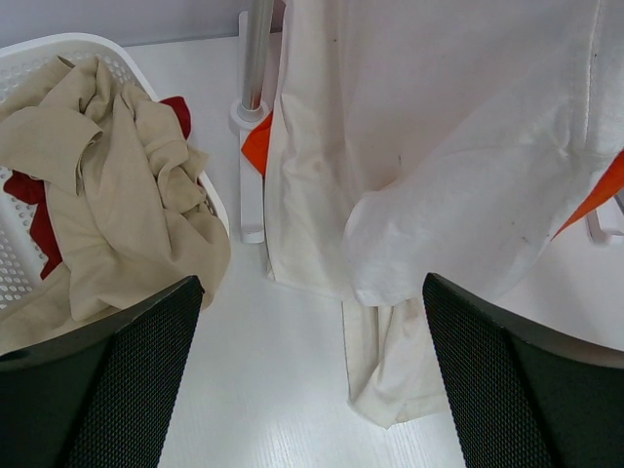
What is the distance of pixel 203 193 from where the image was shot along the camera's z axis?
40.1cm

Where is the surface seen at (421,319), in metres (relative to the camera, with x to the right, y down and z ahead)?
(0.127, 0.098, 0.455)

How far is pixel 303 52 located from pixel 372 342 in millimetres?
352

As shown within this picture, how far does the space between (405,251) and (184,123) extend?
273mm

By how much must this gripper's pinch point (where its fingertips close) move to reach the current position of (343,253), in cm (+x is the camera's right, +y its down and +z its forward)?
(2.7, -0.3, 19.2)

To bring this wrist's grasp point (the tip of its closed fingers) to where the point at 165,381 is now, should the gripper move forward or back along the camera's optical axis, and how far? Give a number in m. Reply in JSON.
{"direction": "back", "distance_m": 0.035}

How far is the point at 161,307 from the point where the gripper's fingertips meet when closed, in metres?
0.058

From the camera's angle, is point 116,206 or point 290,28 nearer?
point 116,206

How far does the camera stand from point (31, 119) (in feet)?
1.140

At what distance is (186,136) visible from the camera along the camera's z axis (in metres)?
0.409

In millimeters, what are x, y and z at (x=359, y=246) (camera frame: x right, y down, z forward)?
(36, 7, 310)

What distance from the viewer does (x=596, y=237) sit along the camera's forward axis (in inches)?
21.93

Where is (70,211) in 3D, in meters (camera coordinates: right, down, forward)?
(-0.246, -0.026, 0.380)

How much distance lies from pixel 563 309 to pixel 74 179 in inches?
23.97

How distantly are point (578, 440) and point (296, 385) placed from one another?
1.316 feet

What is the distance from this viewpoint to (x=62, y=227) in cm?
38.4

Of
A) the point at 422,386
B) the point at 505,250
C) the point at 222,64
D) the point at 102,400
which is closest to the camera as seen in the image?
the point at 102,400

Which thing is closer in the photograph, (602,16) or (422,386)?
(602,16)

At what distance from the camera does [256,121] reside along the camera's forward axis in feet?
1.681

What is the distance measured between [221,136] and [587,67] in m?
0.462

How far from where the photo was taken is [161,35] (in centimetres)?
57.2

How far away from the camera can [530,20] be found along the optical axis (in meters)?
0.156

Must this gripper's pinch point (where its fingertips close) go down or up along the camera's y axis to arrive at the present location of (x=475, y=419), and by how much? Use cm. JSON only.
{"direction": "down", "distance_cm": 3.2}

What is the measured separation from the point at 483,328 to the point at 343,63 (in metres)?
0.341

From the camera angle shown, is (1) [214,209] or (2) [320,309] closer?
(1) [214,209]

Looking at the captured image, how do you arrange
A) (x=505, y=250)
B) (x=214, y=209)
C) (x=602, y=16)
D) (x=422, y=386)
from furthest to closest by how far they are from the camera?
1. (x=422, y=386)
2. (x=214, y=209)
3. (x=505, y=250)
4. (x=602, y=16)

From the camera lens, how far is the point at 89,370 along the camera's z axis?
0.076m
